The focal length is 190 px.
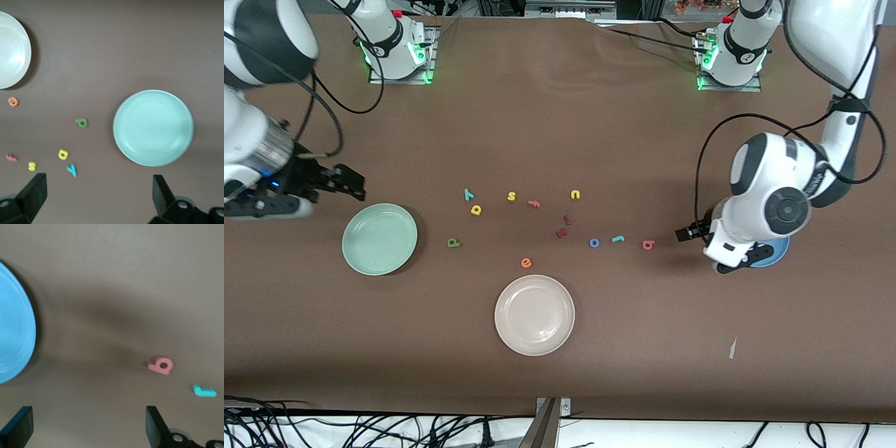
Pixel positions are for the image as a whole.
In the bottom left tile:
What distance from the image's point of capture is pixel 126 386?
0.301m

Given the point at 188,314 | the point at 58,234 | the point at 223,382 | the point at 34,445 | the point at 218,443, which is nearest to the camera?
the point at 218,443

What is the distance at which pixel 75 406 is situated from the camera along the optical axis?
314 millimetres

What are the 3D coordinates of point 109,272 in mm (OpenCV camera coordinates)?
(-4, -82, 247)

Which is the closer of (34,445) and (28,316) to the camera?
(28,316)

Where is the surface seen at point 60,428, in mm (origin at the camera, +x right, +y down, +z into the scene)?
(-91, 162, 330)

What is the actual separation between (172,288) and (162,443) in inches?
7.85

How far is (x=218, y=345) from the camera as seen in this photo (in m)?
0.277

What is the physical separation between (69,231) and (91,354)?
16.6cm

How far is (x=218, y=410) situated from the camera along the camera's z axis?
313 mm

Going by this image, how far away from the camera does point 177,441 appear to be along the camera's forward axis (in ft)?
0.333

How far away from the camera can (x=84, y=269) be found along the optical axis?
0.246 meters

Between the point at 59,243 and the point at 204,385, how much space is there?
11.38 inches

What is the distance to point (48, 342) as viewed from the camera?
278 mm

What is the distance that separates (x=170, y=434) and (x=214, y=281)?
0.694 ft

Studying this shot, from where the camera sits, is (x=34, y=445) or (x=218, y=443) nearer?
(x=218, y=443)

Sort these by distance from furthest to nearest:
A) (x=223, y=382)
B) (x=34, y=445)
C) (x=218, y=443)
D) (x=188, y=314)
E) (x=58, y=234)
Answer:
(x=34, y=445) > (x=223, y=382) > (x=188, y=314) > (x=58, y=234) > (x=218, y=443)

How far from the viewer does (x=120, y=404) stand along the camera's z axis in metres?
0.311

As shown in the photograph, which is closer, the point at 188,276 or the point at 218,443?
the point at 218,443

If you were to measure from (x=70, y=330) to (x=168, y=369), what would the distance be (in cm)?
15.4

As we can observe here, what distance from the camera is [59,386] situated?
30.2cm

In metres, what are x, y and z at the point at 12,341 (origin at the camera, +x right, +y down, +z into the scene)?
(-0.145, 0.009, 0.271)

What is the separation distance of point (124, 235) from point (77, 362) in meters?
0.185
